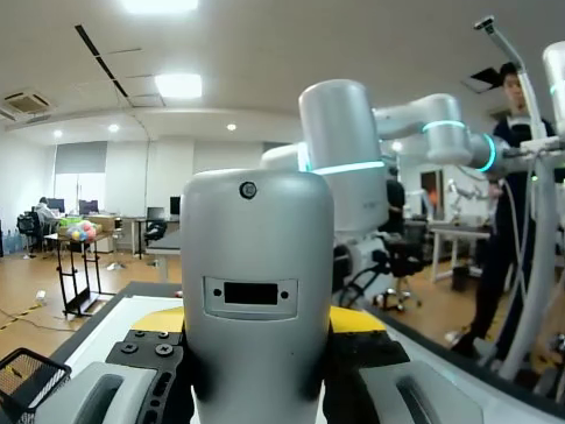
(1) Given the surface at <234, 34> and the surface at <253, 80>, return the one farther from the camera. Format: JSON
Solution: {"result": "surface at <253, 80>"}
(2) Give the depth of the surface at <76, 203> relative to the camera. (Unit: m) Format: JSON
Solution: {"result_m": 3.90}
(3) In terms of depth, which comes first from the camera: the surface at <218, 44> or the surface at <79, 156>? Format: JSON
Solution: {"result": "surface at <218, 44>"}
